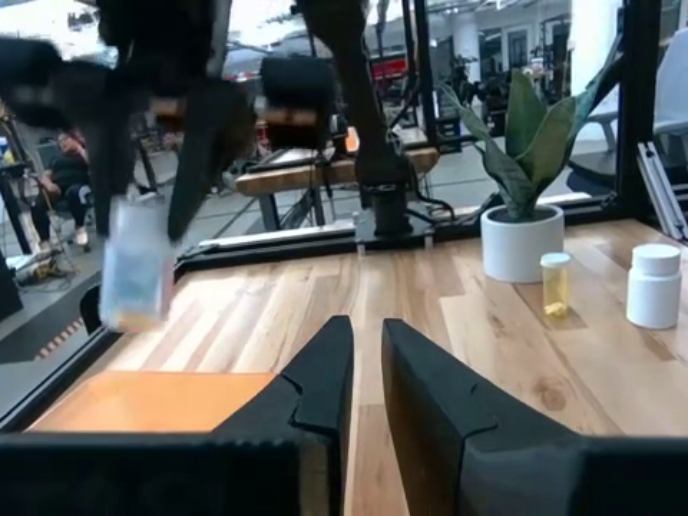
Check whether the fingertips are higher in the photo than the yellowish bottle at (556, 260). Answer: no
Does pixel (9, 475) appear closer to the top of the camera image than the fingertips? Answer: no
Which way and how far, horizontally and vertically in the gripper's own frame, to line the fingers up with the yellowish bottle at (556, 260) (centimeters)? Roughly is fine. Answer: right: 21; down: 10
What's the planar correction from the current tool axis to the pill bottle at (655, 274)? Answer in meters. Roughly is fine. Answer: right: 0.28; down: 0.09
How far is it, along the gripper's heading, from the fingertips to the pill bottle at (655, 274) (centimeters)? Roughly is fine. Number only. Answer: 29
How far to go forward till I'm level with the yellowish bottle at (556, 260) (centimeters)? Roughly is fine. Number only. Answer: 33
